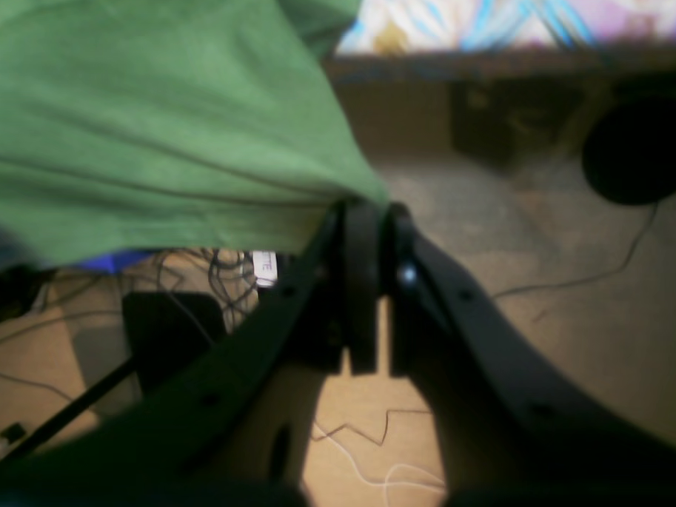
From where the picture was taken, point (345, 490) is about 126.7 centimeters away.
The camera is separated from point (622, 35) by 15.6 centimeters.
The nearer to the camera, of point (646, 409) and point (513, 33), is point (513, 33).
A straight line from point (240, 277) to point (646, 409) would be 107.9 centimeters long.
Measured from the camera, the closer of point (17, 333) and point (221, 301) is point (221, 301).
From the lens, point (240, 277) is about 112.4 centimeters away.
